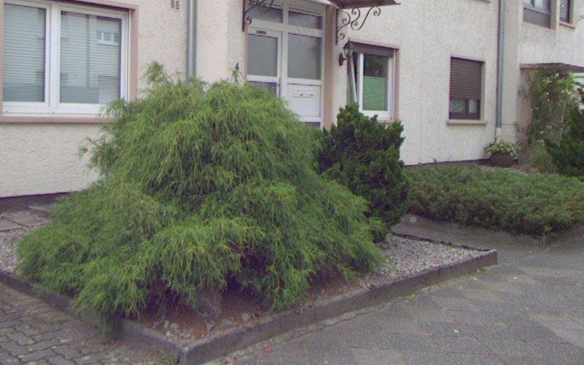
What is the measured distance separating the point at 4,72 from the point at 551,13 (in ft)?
50.6

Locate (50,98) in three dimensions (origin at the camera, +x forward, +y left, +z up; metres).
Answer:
(7.50, 2.82, 0.93)

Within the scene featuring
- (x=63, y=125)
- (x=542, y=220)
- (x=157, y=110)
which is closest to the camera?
(x=157, y=110)

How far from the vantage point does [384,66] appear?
1449 centimetres

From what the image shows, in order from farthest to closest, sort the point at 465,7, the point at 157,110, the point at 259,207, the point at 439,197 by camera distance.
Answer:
the point at 465,7 → the point at 439,197 → the point at 157,110 → the point at 259,207

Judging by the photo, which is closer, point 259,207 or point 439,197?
point 259,207

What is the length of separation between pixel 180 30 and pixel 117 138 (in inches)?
166

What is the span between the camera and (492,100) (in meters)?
16.8

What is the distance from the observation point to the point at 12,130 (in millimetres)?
6963

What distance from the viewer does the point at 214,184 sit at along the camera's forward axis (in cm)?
452

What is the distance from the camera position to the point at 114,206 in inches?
171

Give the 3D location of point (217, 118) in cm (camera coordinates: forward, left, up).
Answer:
(455, 51, 42)

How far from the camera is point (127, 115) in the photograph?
514cm

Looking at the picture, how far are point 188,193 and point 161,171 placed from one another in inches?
9.0

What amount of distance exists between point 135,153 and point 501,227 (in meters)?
5.18

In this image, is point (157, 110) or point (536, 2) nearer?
point (157, 110)

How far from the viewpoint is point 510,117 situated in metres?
17.3

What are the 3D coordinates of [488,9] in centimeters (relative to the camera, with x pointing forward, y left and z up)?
(1643, -442, 387)

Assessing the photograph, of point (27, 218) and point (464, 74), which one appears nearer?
point (27, 218)

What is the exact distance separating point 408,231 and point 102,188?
4.68 m

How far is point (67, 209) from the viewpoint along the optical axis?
5.01 meters

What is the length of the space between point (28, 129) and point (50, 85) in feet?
2.12

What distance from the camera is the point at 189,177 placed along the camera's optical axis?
14.5ft
